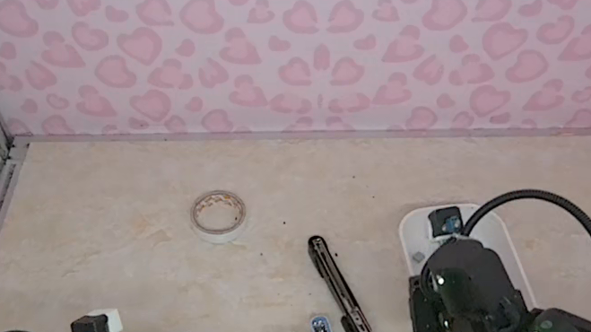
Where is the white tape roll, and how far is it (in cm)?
(217, 216), 111.8 cm
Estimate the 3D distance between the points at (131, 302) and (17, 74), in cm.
46.0
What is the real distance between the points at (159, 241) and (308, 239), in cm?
24.3
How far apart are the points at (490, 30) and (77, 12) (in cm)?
66.9
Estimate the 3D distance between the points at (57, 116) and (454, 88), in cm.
72.2
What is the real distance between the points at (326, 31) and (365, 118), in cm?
20.5
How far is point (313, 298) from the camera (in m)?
1.022
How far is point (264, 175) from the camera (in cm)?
118.0
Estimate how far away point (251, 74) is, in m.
1.166
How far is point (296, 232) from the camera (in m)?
1.093
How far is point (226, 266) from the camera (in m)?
1.058
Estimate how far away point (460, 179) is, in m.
1.188
